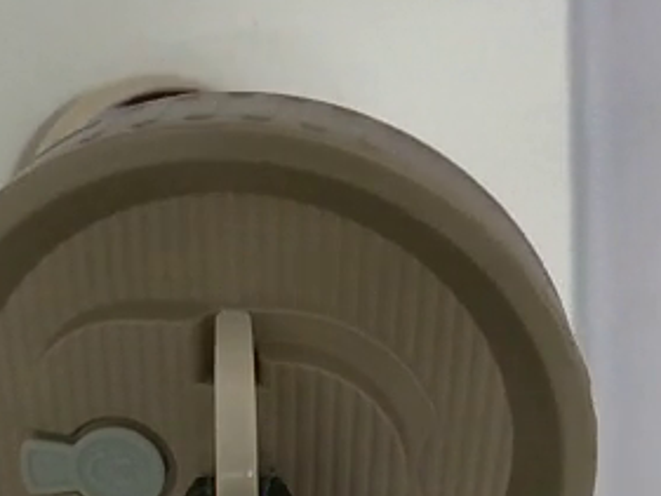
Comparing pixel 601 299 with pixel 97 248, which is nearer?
pixel 97 248

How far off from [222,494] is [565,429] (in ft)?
0.185

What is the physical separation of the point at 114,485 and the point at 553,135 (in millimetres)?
428

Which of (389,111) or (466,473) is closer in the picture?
(466,473)

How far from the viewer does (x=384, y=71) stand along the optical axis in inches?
18.31

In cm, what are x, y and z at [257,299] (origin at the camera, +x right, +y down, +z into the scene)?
(-1.1, 0.8, 13.9)

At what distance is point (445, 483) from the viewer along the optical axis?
148 millimetres

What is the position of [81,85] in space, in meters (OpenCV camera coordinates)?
(-0.103, -0.067, 0.386)

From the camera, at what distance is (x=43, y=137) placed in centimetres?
37.9

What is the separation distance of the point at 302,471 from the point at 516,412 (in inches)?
1.38

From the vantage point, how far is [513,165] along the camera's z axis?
0.516 meters

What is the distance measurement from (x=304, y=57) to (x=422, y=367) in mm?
318

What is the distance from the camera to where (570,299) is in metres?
0.552

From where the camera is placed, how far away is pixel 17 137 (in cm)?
37.4

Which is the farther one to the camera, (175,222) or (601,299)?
(601,299)

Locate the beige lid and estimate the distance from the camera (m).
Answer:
(450, 436), 0.146 m

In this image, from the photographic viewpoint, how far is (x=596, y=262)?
1.794 ft

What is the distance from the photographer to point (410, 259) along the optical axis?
5.45 inches
